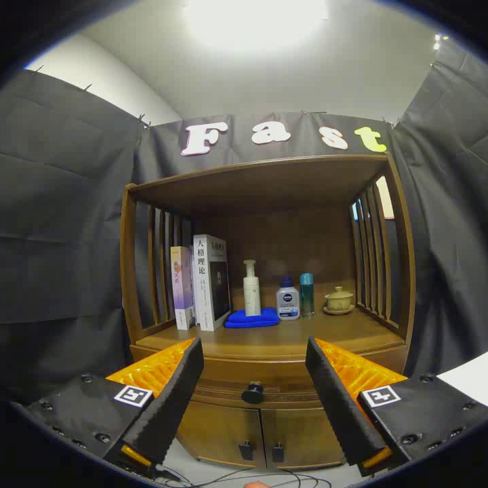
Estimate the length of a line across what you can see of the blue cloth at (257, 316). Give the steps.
True size ~ 12.8 cm
Endpoints: (226, 320), (278, 315)
Size in the image = sqrt((278 - 226)**2 + (320 - 315)**2) = 52 px
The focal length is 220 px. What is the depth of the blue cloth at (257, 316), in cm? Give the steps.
Depth = focal length * true size / size in the image = 220 * 12.8 / 52 = 54.2 cm
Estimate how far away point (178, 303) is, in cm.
50.2
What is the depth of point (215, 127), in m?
1.29
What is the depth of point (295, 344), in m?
0.38
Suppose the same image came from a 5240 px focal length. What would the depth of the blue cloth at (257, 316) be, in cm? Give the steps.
Depth = focal length * true size / size in the image = 5240 * 12.8 / 52 = 1289.8 cm
